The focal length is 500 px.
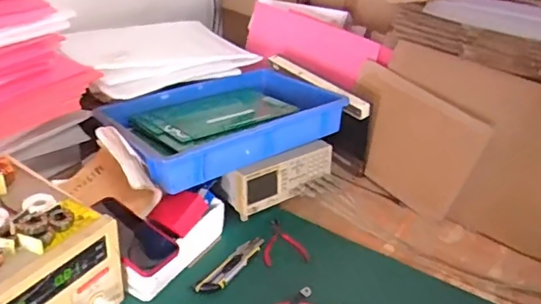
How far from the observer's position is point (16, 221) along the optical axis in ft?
2.062

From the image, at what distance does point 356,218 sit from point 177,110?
417mm

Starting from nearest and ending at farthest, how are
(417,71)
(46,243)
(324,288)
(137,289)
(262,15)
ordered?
(46,243), (137,289), (324,288), (417,71), (262,15)

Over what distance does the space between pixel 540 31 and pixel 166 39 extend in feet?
2.612

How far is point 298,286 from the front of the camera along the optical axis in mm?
861

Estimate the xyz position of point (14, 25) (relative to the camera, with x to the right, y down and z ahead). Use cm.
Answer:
(-37.3, -18.4, 73.5)

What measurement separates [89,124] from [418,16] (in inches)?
27.30

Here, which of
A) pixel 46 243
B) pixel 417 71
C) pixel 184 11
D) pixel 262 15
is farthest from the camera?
pixel 184 11

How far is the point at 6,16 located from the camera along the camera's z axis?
0.723 m

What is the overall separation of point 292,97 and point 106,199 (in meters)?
0.455

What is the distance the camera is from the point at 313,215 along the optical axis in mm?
969

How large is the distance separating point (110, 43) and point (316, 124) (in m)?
0.545

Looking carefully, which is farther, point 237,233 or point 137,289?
point 237,233

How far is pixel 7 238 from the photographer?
0.628m

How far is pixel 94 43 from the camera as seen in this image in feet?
3.808

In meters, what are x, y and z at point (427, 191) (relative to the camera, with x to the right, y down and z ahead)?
(0.337, 0.086, 1.065)

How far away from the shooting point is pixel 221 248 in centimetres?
89.9

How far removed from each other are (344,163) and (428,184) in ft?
0.609

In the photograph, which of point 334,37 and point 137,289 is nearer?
point 137,289

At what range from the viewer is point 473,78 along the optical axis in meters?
0.967

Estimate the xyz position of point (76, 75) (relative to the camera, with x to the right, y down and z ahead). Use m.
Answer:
(-0.345, -0.136, 0.896)

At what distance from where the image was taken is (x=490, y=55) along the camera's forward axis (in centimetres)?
100.9

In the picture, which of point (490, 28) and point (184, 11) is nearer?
point (490, 28)
